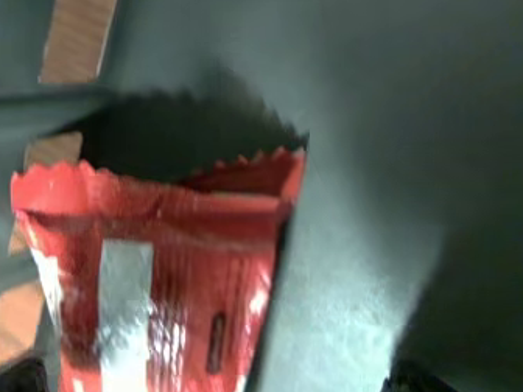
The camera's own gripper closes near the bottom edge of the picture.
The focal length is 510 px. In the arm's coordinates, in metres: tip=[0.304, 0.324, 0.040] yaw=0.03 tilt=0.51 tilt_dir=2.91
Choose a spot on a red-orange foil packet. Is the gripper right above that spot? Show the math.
Red-orange foil packet: pixel (153, 251)
Spot straight below the gripper: (226, 366)
Error right in the picture ≈ -0.011 m
Error up in the picture ≈ 0.025 m
Picture right, in the arm's axes = (cos(yaw), sin(yaw)) = (cos(0.03), sin(0.03)) = (1.000, 0.030)
Picture up, in the arm's axes = (-sin(yaw), cos(yaw)) = (-0.030, 1.000)
Move = error right * picture right + error up * picture up = -0.011 * (1.000, 0.030) + 0.025 * (-0.030, 1.000) = (-0.012, 0.025) m
Target = tip + move = (0.304, 0.324) + (-0.012, 0.025) = (0.292, 0.349) m
Length of the move = sqrt((-0.012)^2 + 0.025^2) = 0.028 m
Lined up (within 0.02 m)? 0.028 >= 0.02, so no
